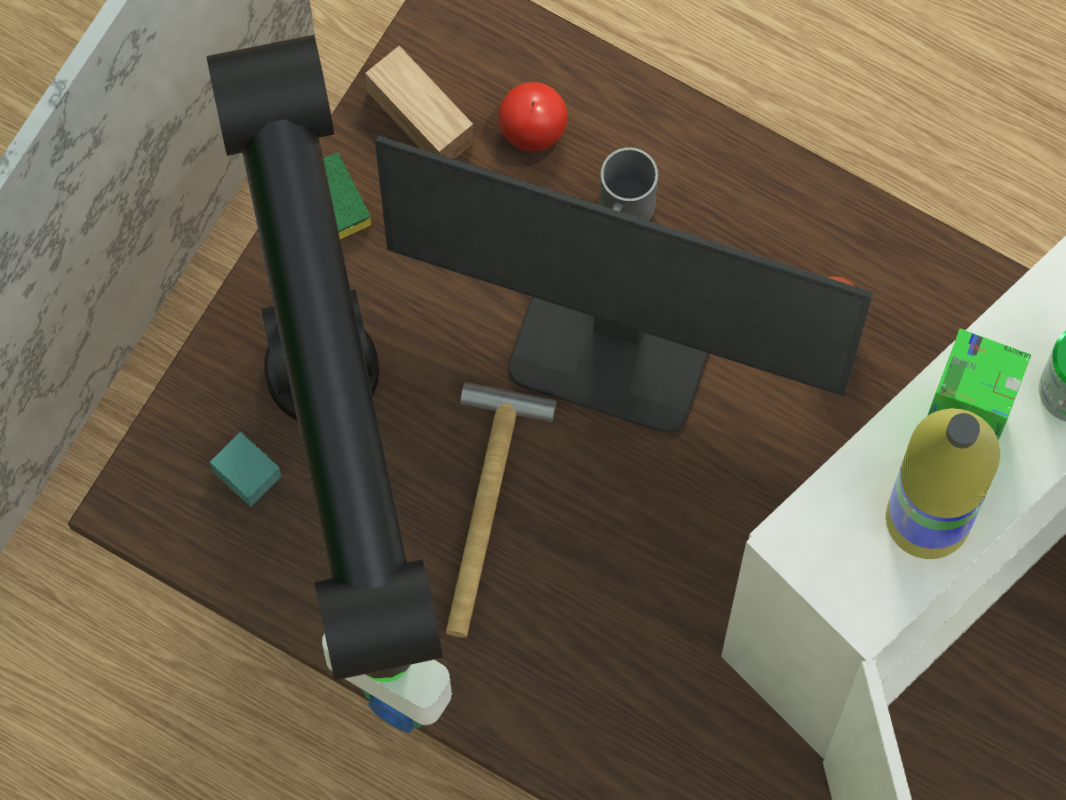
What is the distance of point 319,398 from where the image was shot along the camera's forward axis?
11.627 ft

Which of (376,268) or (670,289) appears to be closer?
(670,289)

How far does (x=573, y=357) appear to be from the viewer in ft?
13.81

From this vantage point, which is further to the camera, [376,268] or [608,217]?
[376,268]

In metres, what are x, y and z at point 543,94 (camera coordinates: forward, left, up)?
(4.244, -0.012, 0.363)

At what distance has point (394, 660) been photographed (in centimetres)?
354.3

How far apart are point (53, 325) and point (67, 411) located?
0.903ft

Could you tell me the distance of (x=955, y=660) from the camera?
13.488ft

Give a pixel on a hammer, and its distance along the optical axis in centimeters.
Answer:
(489, 487), 414.6 centimeters

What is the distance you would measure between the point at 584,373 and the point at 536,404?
0.07 metres

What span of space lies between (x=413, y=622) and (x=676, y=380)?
0.78 m

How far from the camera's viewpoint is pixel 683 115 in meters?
4.31

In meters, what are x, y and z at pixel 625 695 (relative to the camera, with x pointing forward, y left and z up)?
(4.098, -0.107, -0.340)

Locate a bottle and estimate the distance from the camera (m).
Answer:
[942,483], 3.395 m

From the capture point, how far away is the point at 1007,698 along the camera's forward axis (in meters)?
4.10

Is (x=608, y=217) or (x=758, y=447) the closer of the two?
(x=608, y=217)

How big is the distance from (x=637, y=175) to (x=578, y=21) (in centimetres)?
82.3

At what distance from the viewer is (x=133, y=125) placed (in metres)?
4.38

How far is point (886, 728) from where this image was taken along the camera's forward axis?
357.3 centimetres
